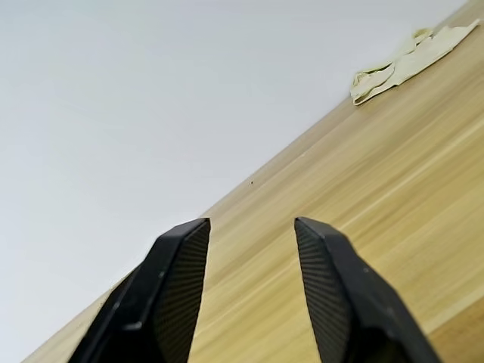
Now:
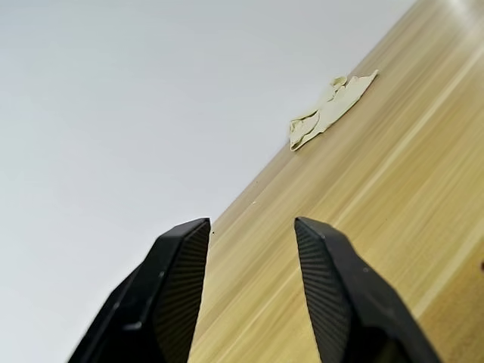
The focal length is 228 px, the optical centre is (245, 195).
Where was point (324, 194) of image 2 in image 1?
[401, 142]
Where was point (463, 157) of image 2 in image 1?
out of view
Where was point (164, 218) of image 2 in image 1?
[210, 158]
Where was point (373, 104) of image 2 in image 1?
[468, 56]
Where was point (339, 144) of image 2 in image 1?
[423, 95]
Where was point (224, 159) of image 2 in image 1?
[278, 106]
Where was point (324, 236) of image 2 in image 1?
on the gripper
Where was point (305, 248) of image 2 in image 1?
on the gripper
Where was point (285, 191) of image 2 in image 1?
[346, 142]
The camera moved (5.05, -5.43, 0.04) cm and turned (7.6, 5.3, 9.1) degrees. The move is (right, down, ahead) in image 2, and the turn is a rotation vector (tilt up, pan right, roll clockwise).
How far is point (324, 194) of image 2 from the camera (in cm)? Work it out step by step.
Match in image 1: (401, 142)
Lens distortion: small
Without the rotation = (401, 142) rotated by (-7.6, -5.3, -9.1) degrees = (361, 155)
Disparity in y = 155 - 194 = -39 px
Pixels from centre = 155 - 195 = -40 px
Depth = (focal length · move down - pixels from centre · move ahead) / disparity = (228 · (-5.43) - (-40) · 0.04) / (-39) = (-1238.04 - (-1.6)) / (-39) = -1236.44 / (-39) = 31.7 cm
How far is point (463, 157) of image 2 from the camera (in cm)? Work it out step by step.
Match in image 1: out of view, so can't triangulate
Estimated depth ≈ 18.9 cm
